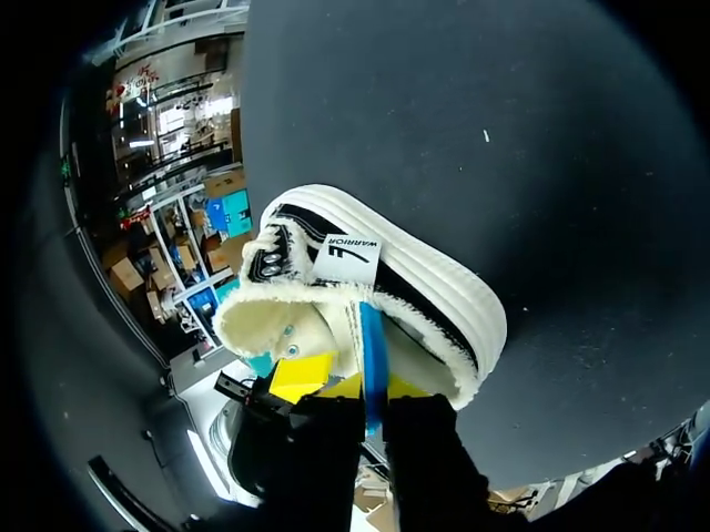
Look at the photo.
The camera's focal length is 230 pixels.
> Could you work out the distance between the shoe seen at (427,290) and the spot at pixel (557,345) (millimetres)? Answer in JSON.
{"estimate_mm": 85}
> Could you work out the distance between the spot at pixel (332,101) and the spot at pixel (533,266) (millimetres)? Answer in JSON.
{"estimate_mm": 185}
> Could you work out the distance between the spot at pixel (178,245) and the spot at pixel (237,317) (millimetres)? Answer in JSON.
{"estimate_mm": 2599}
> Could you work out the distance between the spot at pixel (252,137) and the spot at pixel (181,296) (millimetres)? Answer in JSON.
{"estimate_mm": 2757}
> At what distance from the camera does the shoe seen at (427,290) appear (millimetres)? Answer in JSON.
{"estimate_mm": 115}
